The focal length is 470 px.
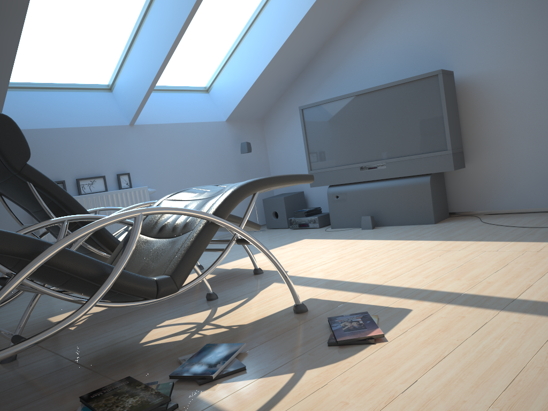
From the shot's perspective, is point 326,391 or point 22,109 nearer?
point 326,391

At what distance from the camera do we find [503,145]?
4506 mm

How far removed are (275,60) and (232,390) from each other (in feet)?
14.9

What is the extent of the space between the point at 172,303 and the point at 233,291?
397mm

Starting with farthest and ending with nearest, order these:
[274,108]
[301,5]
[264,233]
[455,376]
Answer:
[274,108] > [264,233] > [301,5] > [455,376]

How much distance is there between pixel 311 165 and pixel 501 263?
299 centimetres

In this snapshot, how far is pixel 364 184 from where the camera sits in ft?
16.7

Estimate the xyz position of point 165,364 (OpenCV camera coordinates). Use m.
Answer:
(-0.46, 0.67, 2.00)

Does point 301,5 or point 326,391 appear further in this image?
point 301,5

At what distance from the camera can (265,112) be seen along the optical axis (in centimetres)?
658

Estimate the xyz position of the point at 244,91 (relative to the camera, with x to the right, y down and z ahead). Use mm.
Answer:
(-370, -1425, 5918)

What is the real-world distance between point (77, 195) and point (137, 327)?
2683mm

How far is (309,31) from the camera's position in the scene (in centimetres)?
538

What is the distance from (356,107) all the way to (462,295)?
3.10 m

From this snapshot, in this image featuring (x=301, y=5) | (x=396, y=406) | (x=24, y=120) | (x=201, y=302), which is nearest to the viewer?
(x=396, y=406)

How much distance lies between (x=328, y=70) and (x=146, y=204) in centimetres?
361

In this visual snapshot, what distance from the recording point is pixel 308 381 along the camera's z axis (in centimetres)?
163

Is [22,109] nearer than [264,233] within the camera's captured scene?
Yes

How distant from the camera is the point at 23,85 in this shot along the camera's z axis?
4.80 m

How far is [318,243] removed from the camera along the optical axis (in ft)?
14.8

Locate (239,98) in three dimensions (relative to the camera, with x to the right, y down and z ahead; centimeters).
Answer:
(-44, -135, 600)

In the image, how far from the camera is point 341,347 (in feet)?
6.21

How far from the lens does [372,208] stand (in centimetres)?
504
